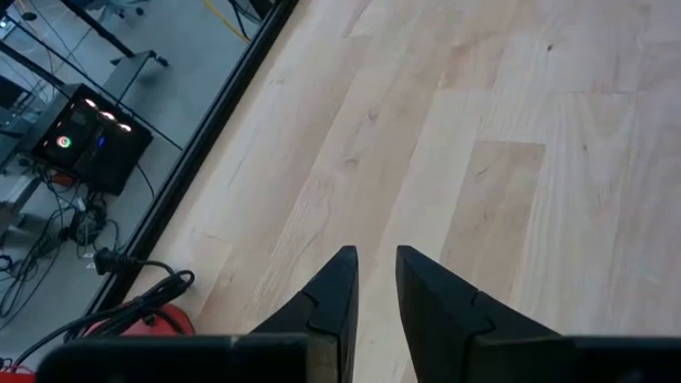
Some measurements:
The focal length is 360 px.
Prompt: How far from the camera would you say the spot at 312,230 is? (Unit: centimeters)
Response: 30.6 cm.

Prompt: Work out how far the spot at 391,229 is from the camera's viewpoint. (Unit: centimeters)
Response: 27.4 cm.

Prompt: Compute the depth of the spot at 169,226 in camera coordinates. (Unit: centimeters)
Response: 39.8 cm.

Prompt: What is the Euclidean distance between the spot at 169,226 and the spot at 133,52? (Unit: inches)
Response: 138.2 in.

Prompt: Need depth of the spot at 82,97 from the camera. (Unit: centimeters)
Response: 208.3 cm.

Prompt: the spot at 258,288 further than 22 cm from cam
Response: Yep.

